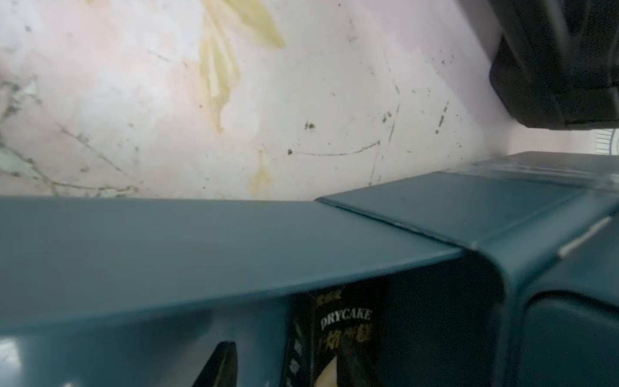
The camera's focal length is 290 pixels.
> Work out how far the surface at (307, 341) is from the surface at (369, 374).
Approx. 41 millimeters.
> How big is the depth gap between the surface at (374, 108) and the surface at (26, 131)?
Approx. 75 millimeters.
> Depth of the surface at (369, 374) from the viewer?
Approx. 80 millimeters.
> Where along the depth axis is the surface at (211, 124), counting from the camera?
Approx. 96 millimeters.
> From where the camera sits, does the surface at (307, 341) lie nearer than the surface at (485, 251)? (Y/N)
N.
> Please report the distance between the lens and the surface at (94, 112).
Approx. 76 millimeters.
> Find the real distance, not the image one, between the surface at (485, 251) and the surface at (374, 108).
Approx. 87 millimeters.
